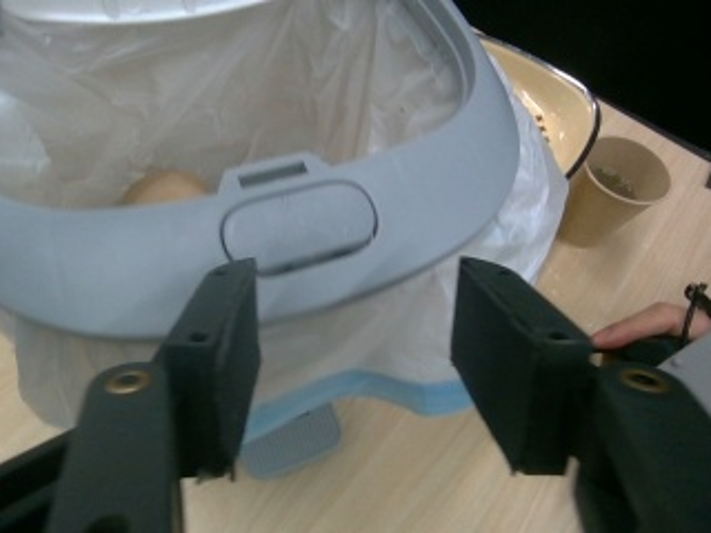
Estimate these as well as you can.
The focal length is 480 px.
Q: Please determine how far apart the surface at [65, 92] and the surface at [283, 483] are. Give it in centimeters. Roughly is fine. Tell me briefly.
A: It's about 27 centimeters.
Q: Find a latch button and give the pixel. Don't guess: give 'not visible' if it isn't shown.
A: [301, 225]
